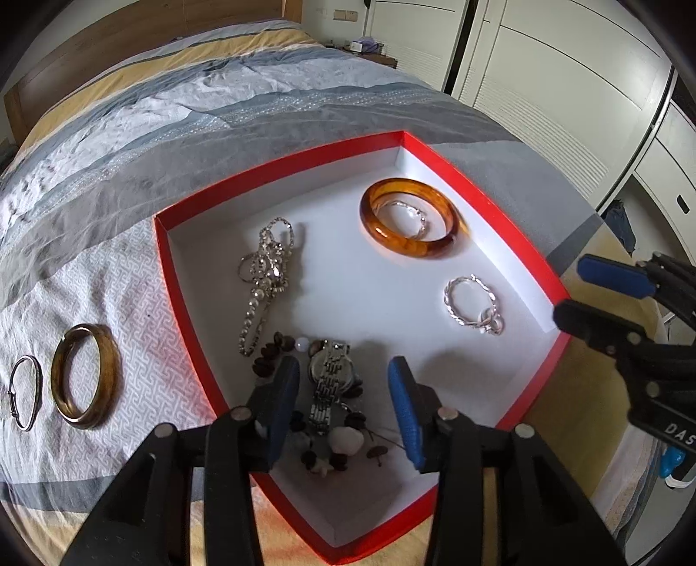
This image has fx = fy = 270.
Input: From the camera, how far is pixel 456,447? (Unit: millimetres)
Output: Its depth is about 61 millimetres.
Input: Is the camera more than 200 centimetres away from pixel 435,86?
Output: Nope
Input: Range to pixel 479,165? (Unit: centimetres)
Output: Maybe 25.6 centimetres.
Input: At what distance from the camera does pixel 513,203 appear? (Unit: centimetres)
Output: Pixel 513,203 sits about 22.7 centimetres away.
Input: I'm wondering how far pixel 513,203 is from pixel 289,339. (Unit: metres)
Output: ~0.253 metres
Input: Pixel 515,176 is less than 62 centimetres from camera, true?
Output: Yep
